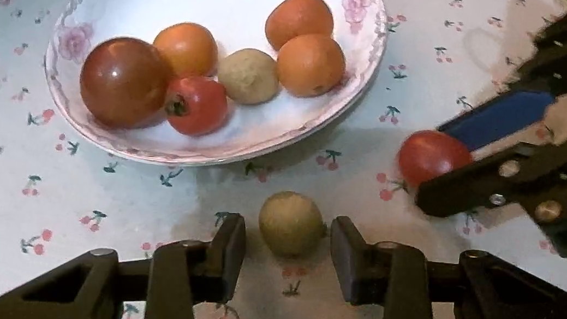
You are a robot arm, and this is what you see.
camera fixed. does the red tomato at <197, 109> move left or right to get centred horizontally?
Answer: Right
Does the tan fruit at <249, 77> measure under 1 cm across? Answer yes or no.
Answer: No
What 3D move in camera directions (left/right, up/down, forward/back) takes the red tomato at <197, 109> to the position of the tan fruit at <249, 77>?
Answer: 2.1 cm to the right / 1.5 cm up / 1.1 cm forward
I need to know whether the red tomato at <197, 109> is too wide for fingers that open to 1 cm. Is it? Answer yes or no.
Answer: Yes
